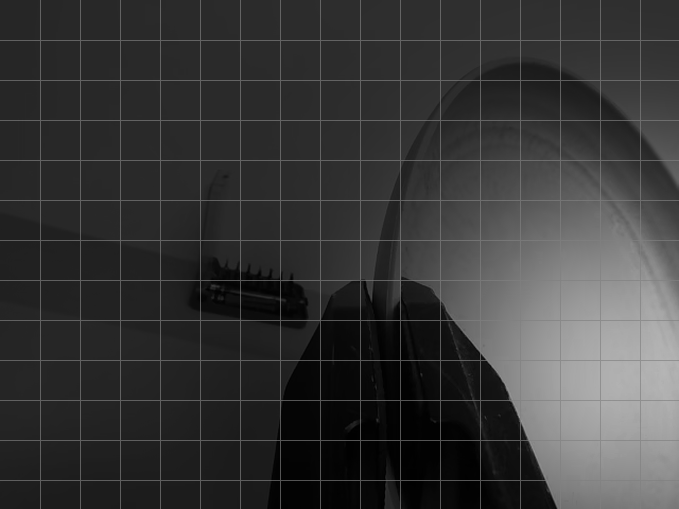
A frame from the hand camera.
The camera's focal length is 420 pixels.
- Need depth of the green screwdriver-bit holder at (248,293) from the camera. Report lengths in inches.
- 22.5 in.
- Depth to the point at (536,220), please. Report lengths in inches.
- 6.4 in.
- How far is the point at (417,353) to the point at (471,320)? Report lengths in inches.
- 2.7 in.
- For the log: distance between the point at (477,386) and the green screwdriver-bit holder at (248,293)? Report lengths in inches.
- 20.7 in.
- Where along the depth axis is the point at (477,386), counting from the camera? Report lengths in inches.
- 2.6 in.
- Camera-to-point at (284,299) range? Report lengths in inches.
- 22.9 in.
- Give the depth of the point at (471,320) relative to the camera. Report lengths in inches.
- 5.1 in.
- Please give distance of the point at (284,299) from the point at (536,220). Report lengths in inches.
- 17.9 in.
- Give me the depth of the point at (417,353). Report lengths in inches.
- 2.7 in.
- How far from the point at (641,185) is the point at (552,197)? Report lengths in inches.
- 2.5 in.
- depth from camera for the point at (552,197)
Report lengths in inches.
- 6.7 in.
